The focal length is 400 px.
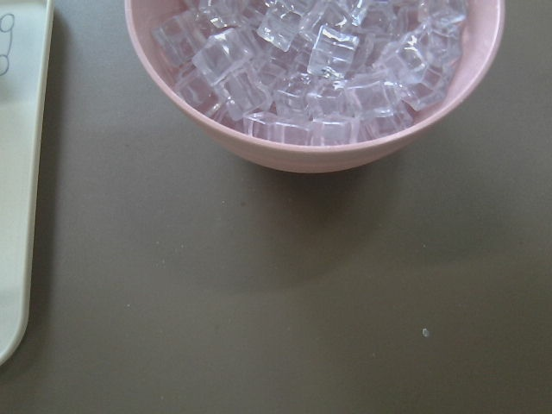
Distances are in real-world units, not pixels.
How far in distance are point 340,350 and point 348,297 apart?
0.108 feet

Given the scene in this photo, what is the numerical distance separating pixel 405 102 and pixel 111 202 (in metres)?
0.211

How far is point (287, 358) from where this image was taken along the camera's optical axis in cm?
25.0

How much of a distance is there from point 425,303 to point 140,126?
0.782 feet

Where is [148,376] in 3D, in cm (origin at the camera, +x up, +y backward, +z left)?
(-10.4, -24.9, 7.9)

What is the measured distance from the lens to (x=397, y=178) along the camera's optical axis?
28.5 cm

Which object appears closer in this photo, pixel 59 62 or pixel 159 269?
pixel 159 269

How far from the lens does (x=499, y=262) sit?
26.5 centimetres

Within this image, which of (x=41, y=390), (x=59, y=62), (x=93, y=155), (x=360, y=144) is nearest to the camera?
(x=360, y=144)

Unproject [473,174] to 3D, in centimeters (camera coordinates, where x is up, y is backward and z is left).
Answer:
(2.5, -28.4, -13.9)

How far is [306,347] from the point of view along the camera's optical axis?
0.827ft

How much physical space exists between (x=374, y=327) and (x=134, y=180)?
0.194m

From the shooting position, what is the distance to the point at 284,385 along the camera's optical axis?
246 millimetres

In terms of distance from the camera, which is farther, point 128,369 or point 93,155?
point 93,155

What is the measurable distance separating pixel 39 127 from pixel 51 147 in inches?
0.72

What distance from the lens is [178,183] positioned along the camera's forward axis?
289 millimetres

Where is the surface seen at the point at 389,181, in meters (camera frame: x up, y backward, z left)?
(0.020, -0.284, -0.080)

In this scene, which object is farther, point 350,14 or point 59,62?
point 59,62

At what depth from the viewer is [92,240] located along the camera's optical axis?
27.7 cm

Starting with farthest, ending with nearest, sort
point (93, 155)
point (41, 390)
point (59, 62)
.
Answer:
point (59, 62) > point (93, 155) > point (41, 390)

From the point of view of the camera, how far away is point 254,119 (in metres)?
0.237

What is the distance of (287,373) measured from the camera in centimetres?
24.8

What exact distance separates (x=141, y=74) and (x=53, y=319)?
0.627ft
